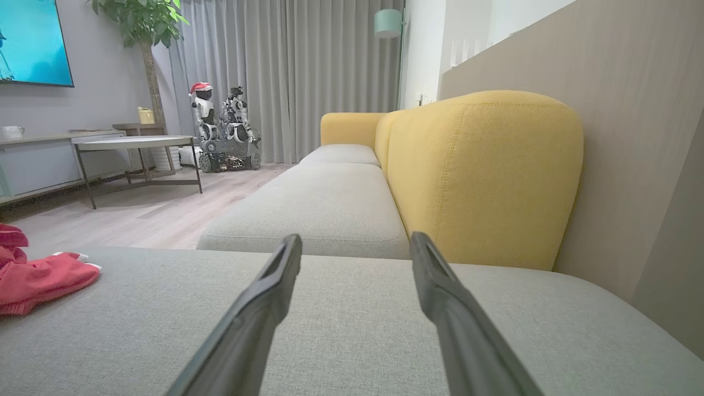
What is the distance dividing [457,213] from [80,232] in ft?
6.53

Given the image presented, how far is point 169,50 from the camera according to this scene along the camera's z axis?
338.0cm

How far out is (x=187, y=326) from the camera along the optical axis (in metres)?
0.31

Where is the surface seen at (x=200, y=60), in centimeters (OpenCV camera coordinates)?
(-197.6, -207.7, 346.7)

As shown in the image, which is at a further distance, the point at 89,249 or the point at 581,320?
the point at 89,249

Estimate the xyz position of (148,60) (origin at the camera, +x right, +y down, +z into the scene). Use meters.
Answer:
(-2.219, -1.745, 2.865)

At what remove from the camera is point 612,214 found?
0.49m

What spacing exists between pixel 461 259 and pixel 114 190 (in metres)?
2.96

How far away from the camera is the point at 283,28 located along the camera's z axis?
3.33 meters

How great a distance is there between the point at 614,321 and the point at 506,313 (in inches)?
5.94

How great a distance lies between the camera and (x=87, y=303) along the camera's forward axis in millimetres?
348

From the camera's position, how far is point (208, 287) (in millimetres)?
384

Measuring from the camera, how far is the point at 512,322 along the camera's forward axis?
333 mm

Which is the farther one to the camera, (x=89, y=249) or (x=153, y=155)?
(x=153, y=155)

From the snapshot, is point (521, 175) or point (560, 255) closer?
point (521, 175)

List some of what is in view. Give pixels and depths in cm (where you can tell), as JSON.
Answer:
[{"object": "garment", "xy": [38, 278]}, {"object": "low table", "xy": [137, 146], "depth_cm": 183.4}]

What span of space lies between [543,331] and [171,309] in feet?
1.51

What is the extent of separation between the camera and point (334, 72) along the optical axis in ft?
11.38
